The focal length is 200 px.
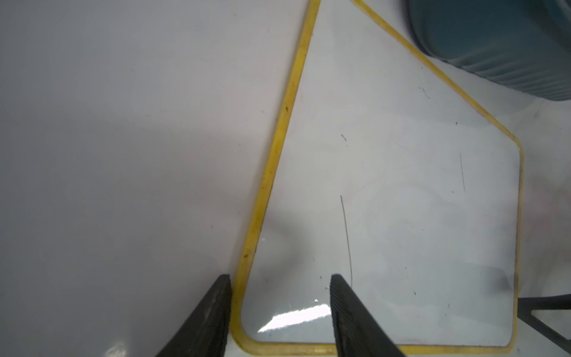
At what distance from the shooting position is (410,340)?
143 mm

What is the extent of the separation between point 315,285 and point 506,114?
0.293m

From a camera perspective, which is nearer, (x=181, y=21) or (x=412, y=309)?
(x=181, y=21)

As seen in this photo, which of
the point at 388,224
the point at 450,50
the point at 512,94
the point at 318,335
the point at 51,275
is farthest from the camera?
the point at 512,94

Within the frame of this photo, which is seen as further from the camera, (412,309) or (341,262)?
(412,309)

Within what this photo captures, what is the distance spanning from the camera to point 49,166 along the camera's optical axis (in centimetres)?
7.3

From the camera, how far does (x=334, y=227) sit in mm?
122

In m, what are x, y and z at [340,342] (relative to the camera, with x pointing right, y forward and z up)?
(0.024, 0.082, -0.065)

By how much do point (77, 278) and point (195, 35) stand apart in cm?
10.6

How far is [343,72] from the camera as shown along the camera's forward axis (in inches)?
5.21

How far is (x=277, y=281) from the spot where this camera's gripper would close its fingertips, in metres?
0.011

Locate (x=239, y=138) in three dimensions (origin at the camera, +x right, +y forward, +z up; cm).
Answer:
(-2.2, 10.2, 1.7)

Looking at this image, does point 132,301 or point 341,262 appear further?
point 341,262

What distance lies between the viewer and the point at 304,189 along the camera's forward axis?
0.379 feet

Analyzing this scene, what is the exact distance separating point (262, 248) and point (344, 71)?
0.384 ft

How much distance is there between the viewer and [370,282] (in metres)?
0.131

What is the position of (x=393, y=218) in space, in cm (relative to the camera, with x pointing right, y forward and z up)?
(7.8, 14.2, -3.0)

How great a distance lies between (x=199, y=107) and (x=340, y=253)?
4.31 inches

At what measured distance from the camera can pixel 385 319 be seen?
0.440 ft

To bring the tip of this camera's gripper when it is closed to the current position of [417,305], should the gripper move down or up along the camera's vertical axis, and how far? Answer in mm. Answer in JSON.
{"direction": "down", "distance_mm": 41}

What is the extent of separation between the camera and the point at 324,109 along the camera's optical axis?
0.124 metres

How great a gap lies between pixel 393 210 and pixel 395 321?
71 millimetres

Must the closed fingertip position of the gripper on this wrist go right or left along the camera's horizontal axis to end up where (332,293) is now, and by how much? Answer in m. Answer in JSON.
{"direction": "right", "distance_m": 0.023}

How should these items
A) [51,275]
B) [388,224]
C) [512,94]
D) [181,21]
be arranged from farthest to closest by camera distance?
[512,94], [388,224], [181,21], [51,275]

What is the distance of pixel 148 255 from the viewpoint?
83mm

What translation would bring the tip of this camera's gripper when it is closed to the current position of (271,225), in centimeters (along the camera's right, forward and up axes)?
(-0.6, 1.1, 2.5)

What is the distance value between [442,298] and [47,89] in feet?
0.864
